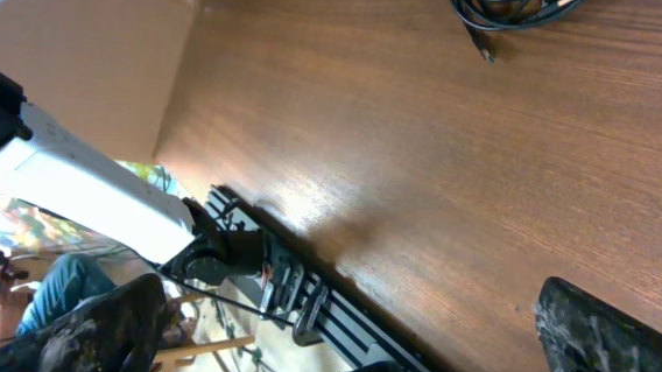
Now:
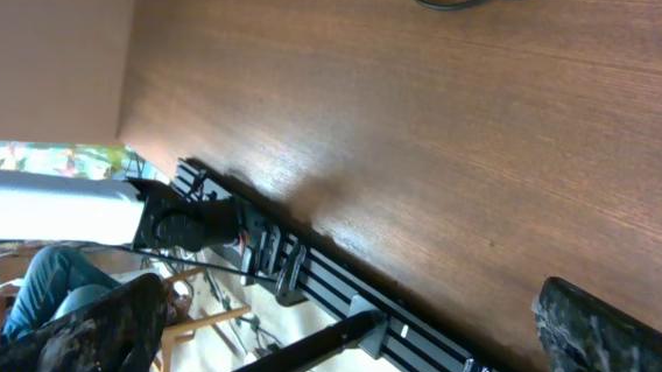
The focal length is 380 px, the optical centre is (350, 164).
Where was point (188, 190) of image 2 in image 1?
[216, 216]
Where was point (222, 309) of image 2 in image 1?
[225, 337]
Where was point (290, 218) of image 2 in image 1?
[315, 257]
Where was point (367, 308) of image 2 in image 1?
[384, 358]
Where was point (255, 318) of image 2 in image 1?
[258, 351]
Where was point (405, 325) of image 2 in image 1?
out of view
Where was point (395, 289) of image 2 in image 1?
[414, 342]
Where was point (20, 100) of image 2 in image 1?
[73, 115]
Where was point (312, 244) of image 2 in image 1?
[334, 286]
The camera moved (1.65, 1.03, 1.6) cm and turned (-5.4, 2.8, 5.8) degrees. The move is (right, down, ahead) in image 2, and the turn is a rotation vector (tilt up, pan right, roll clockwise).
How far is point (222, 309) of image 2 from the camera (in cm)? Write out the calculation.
In image 1: (225, 337)
Lens distortion: small
With the camera's turn undone = (225, 337) rotated by (5.4, -2.8, -5.8) degrees = (225, 310)
Disparity in x = 225 - 222 = 3 px, too small to triangulate
Depth ≈ 221.5 cm
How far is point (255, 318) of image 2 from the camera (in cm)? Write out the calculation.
In image 1: (258, 351)
Lens distortion: small
With the camera's turn undone = (258, 351) rotated by (5.4, -2.8, -5.8) degrees = (260, 319)
Disparity in x = 260 - 255 = 5 px, too small to triangulate
Depth ≈ 201.0 cm
